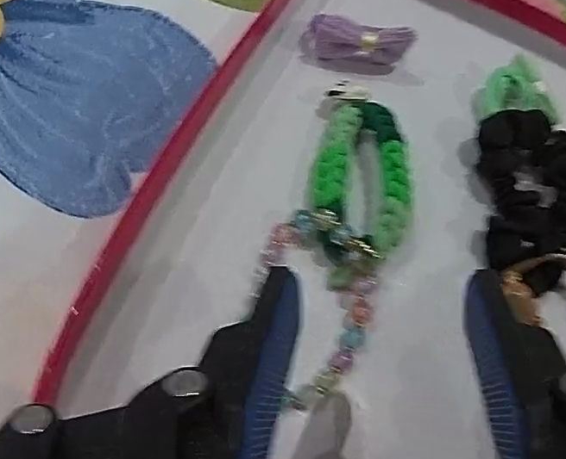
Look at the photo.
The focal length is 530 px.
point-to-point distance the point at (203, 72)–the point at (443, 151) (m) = 0.115
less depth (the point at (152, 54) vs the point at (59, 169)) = point at (59, 169)
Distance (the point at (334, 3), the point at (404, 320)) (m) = 0.169
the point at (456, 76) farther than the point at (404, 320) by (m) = 0.061
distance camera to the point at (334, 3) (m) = 0.262
